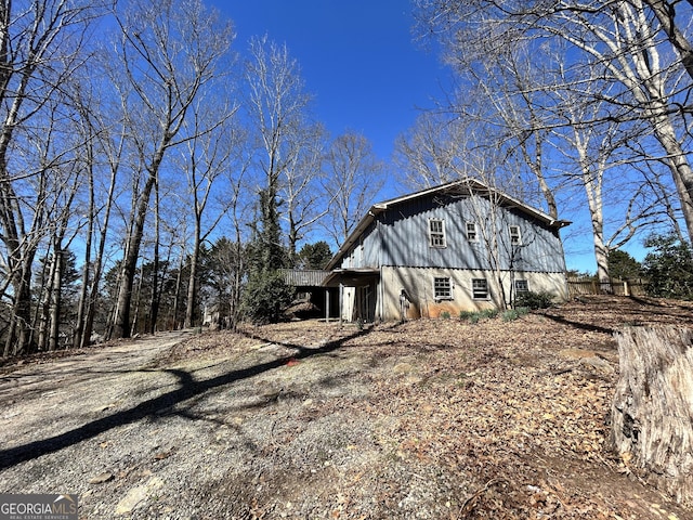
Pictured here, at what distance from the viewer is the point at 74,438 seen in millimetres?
4172

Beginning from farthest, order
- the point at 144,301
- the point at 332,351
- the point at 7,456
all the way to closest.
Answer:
the point at 144,301 → the point at 332,351 → the point at 7,456

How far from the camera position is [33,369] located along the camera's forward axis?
25.8 feet

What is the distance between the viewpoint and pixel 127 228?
19047mm

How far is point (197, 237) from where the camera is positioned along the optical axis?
20672 mm

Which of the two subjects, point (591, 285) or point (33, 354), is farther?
point (591, 285)

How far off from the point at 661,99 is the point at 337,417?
5260 mm

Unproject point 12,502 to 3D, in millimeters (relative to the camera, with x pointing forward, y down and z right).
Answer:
(3006, 2308, -3186)

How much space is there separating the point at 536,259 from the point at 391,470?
51.0 feet

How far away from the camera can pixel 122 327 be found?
13.6 metres

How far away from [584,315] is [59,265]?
18.7 meters

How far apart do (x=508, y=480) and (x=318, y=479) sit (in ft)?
5.48

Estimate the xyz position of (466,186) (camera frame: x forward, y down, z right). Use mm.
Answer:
(14055, -3259, 5336)

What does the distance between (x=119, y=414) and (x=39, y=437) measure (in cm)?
89

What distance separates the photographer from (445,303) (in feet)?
46.1

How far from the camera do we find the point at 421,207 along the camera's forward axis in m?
14.9

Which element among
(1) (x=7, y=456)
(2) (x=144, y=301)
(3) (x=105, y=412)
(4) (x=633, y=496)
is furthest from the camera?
(2) (x=144, y=301)

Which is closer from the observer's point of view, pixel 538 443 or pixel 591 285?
pixel 538 443

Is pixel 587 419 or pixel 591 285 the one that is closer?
pixel 587 419

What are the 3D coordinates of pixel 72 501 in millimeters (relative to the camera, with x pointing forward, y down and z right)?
(2955, 2259, -2574)

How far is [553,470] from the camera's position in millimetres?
2770

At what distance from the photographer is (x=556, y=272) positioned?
51.4 feet

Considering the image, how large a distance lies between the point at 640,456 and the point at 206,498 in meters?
3.82
